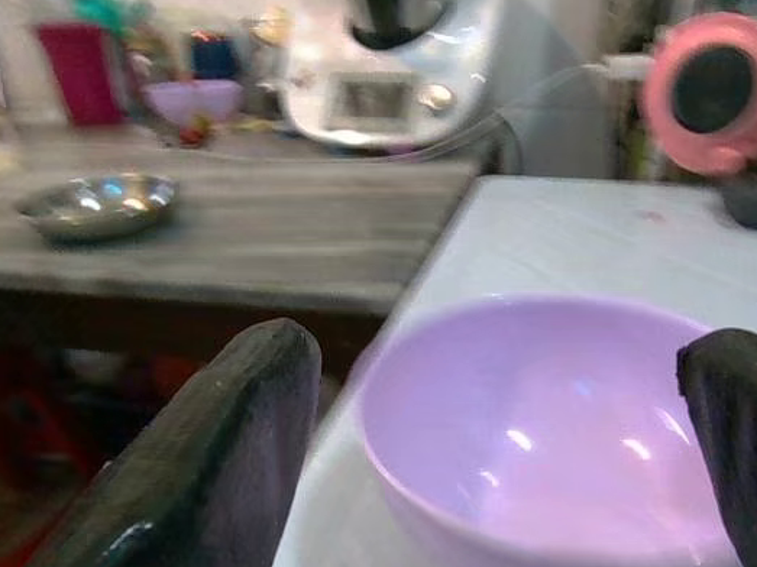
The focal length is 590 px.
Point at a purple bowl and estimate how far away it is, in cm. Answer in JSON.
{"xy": [175, 101], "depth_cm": 90.3}
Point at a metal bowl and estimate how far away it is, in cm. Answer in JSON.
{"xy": [57, 216], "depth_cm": 53.6}
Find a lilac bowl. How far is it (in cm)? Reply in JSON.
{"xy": [536, 456], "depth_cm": 25.1}
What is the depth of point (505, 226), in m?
0.544
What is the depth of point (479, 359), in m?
0.252
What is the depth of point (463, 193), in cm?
64.6
